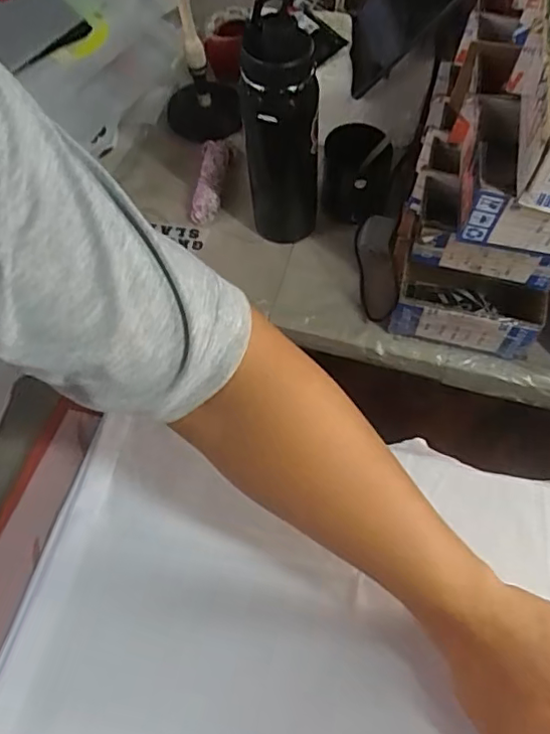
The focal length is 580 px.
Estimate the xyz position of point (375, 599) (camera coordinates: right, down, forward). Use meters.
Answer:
(0.074, 0.166, 0.430)

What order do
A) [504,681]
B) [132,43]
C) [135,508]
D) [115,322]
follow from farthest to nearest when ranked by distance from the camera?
1. [132,43]
2. [135,508]
3. [504,681]
4. [115,322]

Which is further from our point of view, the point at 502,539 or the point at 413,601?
the point at 502,539

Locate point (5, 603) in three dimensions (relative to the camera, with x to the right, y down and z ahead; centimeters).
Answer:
(-18.6, 16.3, 45.1)

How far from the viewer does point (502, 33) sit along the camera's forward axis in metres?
0.542

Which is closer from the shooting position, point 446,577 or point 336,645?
point 446,577

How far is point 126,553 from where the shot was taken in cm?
44.8

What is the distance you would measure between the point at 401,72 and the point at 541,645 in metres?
0.636

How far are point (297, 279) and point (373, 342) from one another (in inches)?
5.11

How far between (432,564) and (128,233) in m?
0.254

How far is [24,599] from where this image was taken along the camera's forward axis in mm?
443

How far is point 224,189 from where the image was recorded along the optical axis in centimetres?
78.0

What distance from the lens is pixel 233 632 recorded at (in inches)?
16.72

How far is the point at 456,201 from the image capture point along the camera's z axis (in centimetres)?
59.6

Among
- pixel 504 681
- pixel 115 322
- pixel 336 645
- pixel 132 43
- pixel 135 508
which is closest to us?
pixel 115 322

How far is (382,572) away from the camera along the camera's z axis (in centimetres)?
35.6

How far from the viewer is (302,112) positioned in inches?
21.89

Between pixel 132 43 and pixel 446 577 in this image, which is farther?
pixel 132 43

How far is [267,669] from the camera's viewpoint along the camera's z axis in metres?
0.415

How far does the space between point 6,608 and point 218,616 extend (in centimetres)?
14.9

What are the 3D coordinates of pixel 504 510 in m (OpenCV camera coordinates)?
(0.181, 0.112, 0.451)

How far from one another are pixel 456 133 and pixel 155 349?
0.424 meters

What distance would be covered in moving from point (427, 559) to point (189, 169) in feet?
2.077
